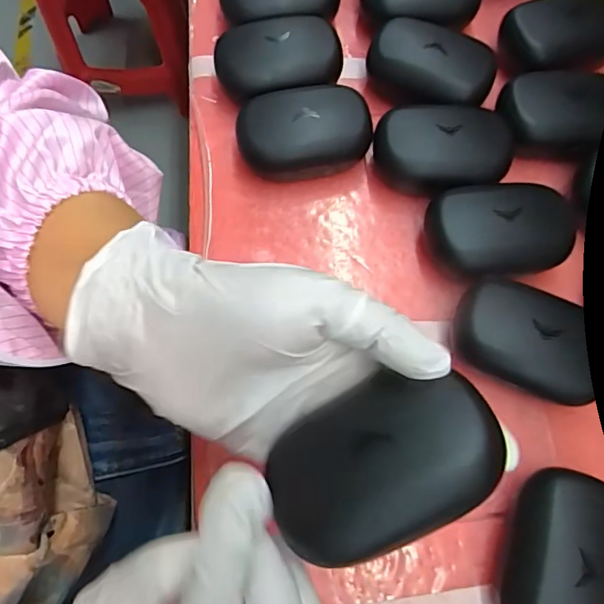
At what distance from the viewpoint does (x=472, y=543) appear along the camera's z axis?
25.0 cm

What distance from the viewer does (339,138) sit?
0.30 metres

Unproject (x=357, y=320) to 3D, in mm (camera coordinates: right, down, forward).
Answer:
(20, 7, 171)

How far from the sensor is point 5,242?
20.6 centimetres

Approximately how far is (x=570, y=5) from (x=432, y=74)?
0.11 metres

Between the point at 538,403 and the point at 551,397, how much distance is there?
1.5 centimetres

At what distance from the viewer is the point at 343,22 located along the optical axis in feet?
1.20

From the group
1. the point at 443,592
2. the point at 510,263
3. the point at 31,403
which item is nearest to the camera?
the point at 31,403

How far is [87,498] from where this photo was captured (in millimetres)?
263

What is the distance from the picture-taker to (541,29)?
0.32m

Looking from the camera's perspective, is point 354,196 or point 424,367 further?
point 354,196

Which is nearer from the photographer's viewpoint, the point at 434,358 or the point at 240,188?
the point at 434,358

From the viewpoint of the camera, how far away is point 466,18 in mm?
351

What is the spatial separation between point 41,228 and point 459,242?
21.8 cm

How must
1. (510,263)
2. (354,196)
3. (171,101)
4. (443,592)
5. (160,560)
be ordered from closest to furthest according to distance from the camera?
(160,560)
(443,592)
(510,263)
(354,196)
(171,101)

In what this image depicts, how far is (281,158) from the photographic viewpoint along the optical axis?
0.30m

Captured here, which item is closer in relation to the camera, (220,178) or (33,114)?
(33,114)

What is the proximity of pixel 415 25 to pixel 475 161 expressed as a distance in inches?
4.23

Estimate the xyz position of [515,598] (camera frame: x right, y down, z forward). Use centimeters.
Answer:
(9.9, 13.8, 22.1)

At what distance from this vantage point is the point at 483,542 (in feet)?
0.82

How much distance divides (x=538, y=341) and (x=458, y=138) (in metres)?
0.13

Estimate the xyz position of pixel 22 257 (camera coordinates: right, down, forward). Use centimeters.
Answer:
(-12.1, -1.9, 20.6)

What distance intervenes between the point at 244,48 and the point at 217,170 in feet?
0.27
